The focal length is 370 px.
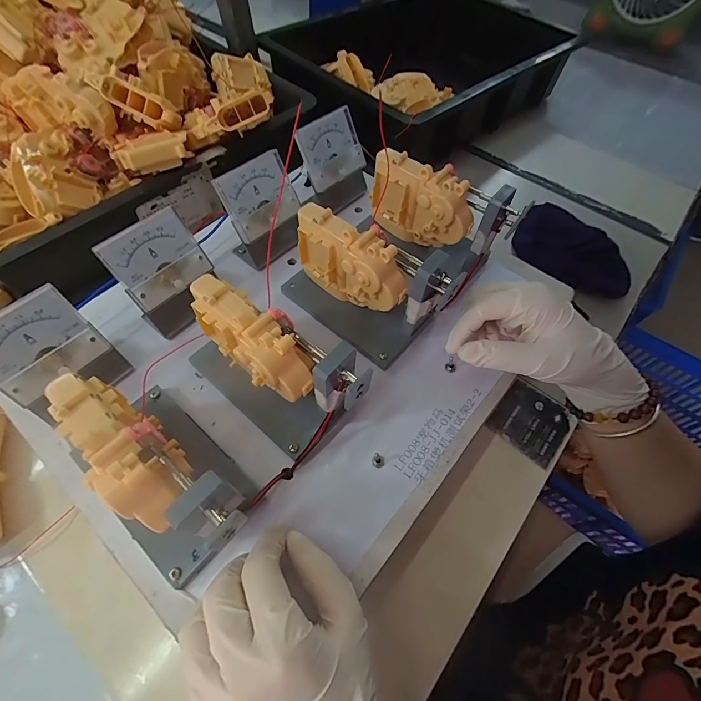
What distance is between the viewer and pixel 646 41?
908 millimetres

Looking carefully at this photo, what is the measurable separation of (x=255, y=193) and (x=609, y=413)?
1.127 feet

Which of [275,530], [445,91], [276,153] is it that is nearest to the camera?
[275,530]

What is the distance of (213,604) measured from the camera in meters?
0.182

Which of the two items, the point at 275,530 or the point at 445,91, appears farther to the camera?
the point at 445,91

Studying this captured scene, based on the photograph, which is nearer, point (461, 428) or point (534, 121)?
point (461, 428)

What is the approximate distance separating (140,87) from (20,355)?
0.932ft

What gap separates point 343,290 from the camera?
12.31 inches

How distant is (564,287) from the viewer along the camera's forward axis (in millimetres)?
352

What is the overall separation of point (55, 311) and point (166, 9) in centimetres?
43.1

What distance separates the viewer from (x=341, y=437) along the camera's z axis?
0.903 feet

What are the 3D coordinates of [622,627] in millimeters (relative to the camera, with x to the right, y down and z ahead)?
(192, 195, 263)

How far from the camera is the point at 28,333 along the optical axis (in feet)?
0.790

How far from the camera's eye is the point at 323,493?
255mm

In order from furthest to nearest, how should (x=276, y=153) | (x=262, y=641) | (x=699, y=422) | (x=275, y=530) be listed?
(x=699, y=422) → (x=276, y=153) → (x=275, y=530) → (x=262, y=641)

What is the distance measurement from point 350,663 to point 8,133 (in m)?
0.539

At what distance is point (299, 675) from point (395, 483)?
12.0 centimetres

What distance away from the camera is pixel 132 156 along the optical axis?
354 mm

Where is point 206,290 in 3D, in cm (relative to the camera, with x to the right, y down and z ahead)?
(-9.1, -3.8, 23.7)

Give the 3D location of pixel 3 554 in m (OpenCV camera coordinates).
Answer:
(-0.271, 0.160, 0.291)

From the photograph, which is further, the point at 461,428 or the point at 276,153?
the point at 276,153

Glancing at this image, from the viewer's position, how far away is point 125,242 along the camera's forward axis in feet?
0.882

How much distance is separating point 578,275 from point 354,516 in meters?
0.371
